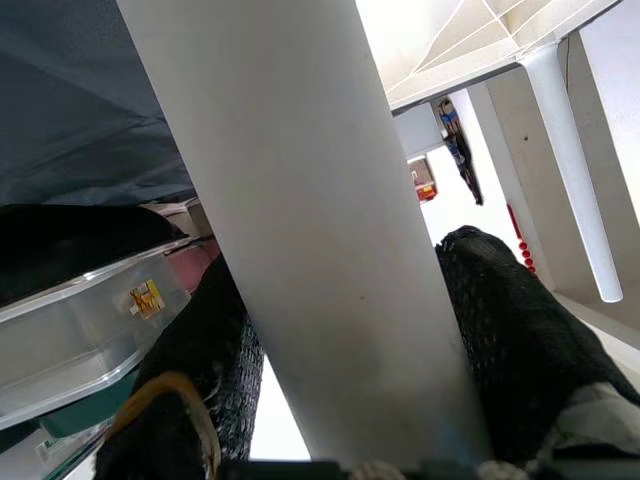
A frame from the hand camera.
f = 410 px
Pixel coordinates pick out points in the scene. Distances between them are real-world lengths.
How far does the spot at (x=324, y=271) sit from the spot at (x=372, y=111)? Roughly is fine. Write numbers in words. Twenty-seven millimetres.
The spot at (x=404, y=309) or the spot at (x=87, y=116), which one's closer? The spot at (x=404, y=309).
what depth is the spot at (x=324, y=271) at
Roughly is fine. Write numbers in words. Sixty-three millimetres.
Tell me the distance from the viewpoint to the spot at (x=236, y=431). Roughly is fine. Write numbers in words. Sixty-five millimetres.
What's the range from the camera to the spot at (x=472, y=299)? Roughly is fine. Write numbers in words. Seventy-one millimetres.
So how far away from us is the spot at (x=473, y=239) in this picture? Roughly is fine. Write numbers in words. Eighty millimetres.
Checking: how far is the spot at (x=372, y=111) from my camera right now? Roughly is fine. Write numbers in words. Sixty-five millimetres.
